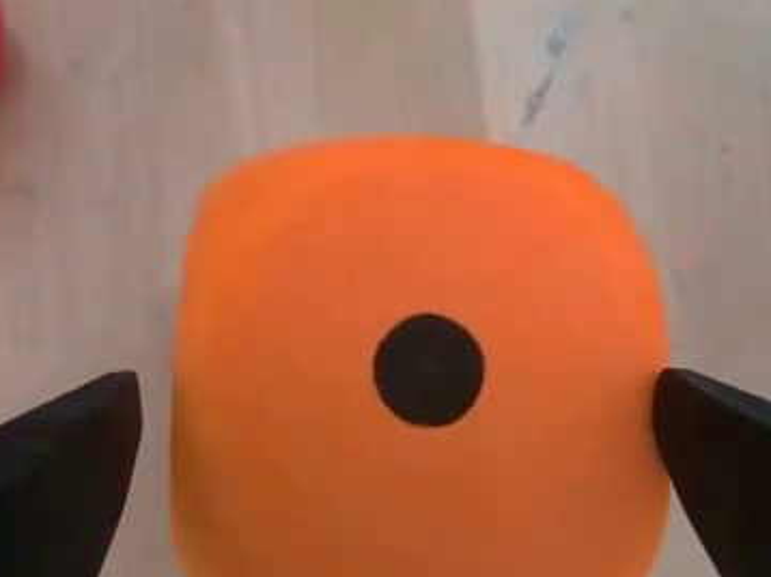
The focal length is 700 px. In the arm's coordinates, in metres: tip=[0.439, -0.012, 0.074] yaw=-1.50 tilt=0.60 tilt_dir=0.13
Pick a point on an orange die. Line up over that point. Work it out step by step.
Orange die: pixel (414, 390)
Spot straight below the gripper: (397, 404)
Gap right in the image ≈ 0.002 m
Gap up in the image ≈ 0.001 m
Image right, in the arm's axes = (cos(yaw), sin(yaw)) = (cos(-1.50), sin(-1.50)) = (0.071, -0.997)
Image up, in the arm's axes = (-sin(yaw), cos(yaw)) = (0.997, 0.071)
Move = gap right · image right + gap up · image up = 0.002 · (0.071, -0.997) + 0.001 · (0.997, 0.071) = (0.001, -0.002) m
Target = tip + move = (0.439, -0.012) + (0.001, -0.002) = (0.440, -0.014) m
Distance to move = √(0.001² + (-0.002)²) = 0.002 m
Lined up before moving (within 0.02 m)? 0.002 < 0.02, so yes
